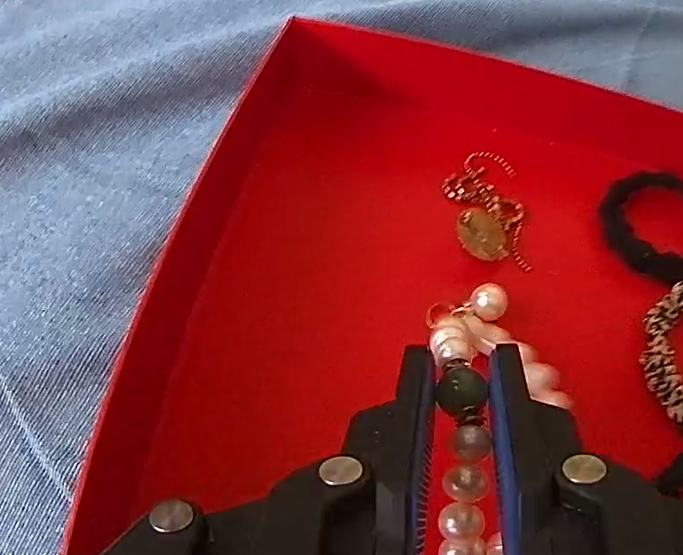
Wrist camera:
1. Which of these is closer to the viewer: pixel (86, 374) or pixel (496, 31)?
pixel (86, 374)
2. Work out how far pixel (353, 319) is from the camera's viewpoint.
0.169 meters
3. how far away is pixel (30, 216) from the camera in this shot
0.181 meters
